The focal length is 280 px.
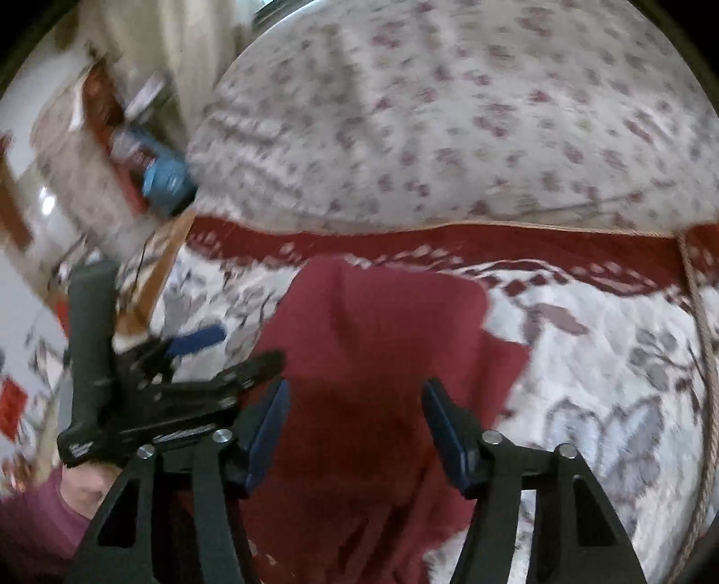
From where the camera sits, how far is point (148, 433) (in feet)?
0.322

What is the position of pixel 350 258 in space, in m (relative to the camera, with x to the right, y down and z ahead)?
(-0.007, -0.076, 0.414)

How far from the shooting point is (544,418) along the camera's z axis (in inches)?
5.99

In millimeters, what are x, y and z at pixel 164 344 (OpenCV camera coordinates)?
(-158, 29, 189)

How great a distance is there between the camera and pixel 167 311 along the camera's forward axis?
19.41 inches

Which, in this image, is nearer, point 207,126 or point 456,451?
point 456,451

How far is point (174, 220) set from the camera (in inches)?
26.03

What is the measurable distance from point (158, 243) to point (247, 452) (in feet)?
2.476

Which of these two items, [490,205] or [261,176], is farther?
[261,176]

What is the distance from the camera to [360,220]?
48.0 centimetres

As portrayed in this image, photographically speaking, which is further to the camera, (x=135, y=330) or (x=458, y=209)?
(x=135, y=330)

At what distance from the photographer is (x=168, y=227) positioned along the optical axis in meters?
0.645

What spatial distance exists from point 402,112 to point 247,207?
44.3cm

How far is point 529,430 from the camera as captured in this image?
0.496 ft

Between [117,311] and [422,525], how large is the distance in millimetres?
686

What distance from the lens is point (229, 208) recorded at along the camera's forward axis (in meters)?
0.660

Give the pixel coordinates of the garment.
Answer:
(387,333)

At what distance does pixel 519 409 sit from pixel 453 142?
1.198 feet
